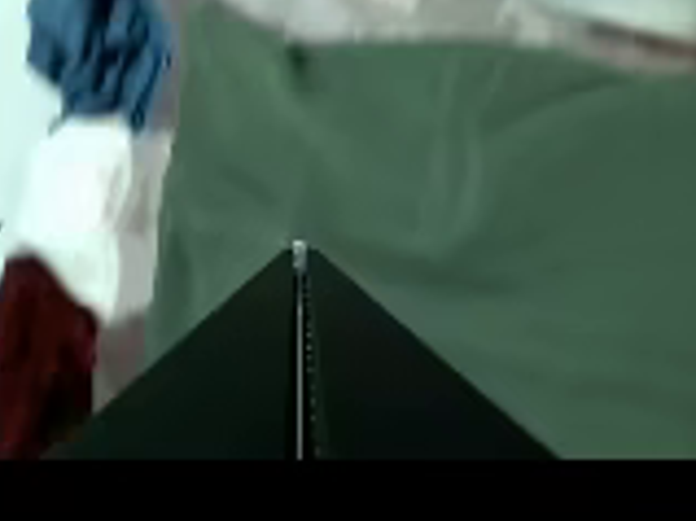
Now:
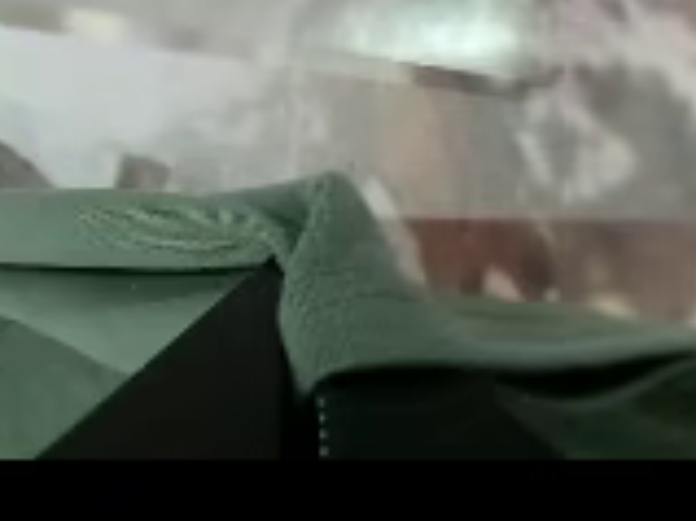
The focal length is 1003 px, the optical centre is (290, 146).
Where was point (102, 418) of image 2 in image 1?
on the gripper
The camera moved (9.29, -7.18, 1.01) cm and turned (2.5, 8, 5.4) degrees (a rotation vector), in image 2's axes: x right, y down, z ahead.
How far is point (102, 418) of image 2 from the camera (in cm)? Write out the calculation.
Same point in image 1: it moves with the camera, so can't triangulate
Depth ≈ 12.8 cm
